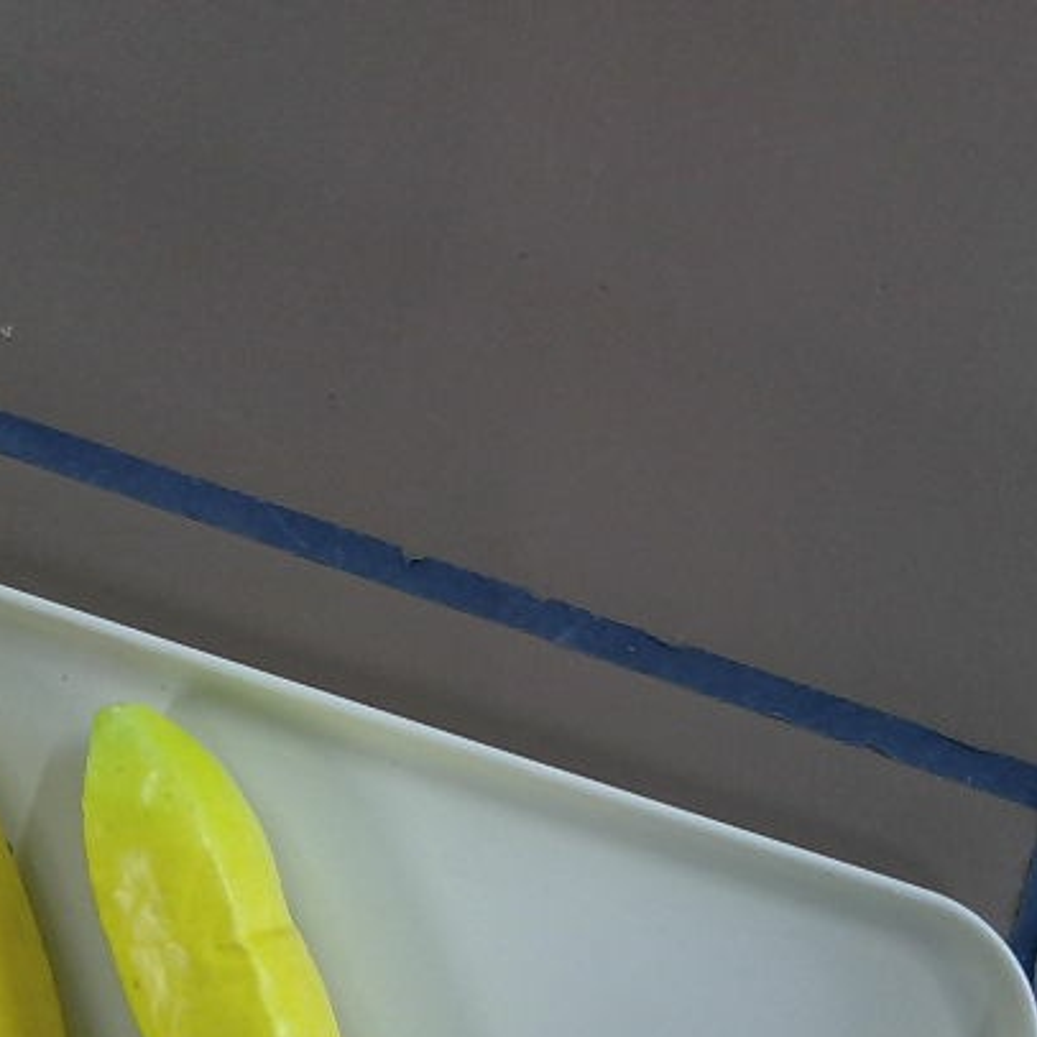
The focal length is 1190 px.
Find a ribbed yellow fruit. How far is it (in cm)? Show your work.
Pixel: (223, 984)
Edges: (128, 998), (305, 947)
Size in the image = √((305 - 128)² + (998 - 947)²) = 184 px
True size ≈ 3.7 cm
Depth = focal length × true size / size in the image = 1190 × 3.7 / 184 = 23.9 cm
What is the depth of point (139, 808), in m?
0.25
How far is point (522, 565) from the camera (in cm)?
28.2
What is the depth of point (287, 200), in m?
0.29
